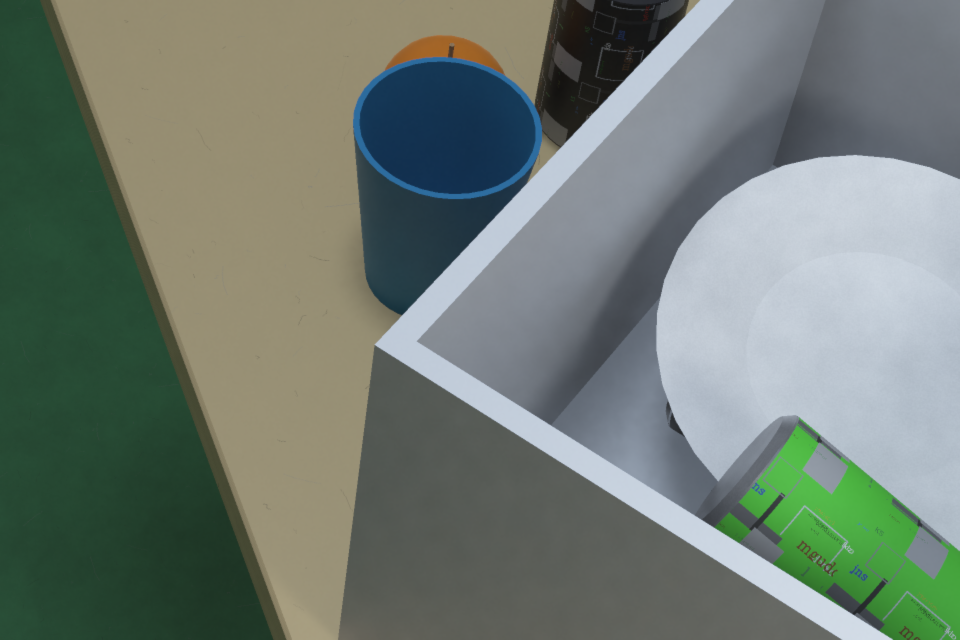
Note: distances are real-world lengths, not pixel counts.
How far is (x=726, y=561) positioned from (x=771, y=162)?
0.44 metres

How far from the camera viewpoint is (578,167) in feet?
3.00

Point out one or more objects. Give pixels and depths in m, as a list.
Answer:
- cup (438, 151): 1.134 m

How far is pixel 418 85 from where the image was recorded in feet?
3.61

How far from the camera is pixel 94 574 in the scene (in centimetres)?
210.6

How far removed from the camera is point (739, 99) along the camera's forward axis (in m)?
1.08

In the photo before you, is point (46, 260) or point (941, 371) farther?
point (46, 260)

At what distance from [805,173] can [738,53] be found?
7.0 centimetres

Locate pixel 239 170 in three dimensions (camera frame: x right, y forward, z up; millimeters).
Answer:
(-123, 1182, 76)

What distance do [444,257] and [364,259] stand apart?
0.06 meters

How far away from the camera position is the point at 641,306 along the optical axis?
3.719 ft

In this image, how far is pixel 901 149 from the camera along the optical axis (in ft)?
3.80

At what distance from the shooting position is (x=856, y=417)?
1.03 metres

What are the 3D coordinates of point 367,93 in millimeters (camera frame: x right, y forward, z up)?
(-52, 1076, 105)

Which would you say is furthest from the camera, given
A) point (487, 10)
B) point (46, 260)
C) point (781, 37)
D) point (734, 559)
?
point (46, 260)

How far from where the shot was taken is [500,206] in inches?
41.89

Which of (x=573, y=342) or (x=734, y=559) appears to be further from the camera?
(x=573, y=342)

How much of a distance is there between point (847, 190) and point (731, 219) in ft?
0.19
